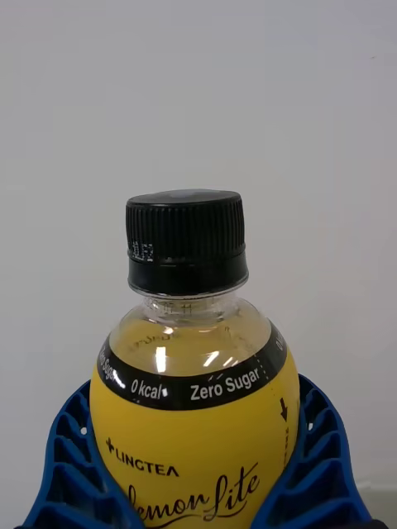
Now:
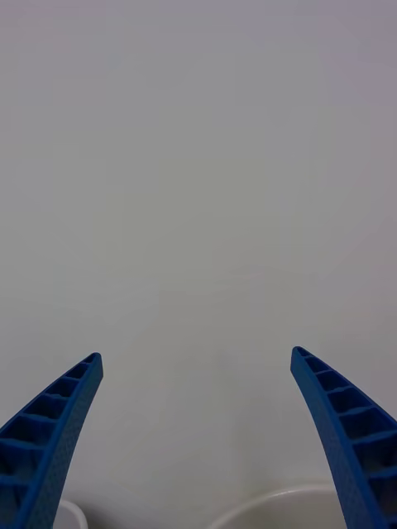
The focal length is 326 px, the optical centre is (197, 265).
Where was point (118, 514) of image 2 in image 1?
out of view
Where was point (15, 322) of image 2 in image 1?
[71, 367]
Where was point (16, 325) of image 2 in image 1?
[72, 369]
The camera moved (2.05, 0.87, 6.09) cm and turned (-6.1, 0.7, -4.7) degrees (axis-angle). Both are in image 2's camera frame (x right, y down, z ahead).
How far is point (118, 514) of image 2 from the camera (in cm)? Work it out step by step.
Match in image 1: out of view, so can't triangulate
Depth ≈ 31.3 cm
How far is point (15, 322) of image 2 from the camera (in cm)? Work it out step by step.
Match in image 1: (71, 367)
Lens distortion: small
With the camera's turn undone = (71, 367) rotated by (6.1, -0.7, 4.7) degrees = (63, 320)
Parallax in x = 63 - 15 = 48 px
Pixels from centre = 63 - 197 = -134 px
Depth = (focal length · move right - pixels from centre · move ahead) / parallax = (326 · 2.05 - (-134) · 6.09) / 48 = (668.3 - (-816.06)) / 48 = 1484.36 / 48 = 30.9 cm
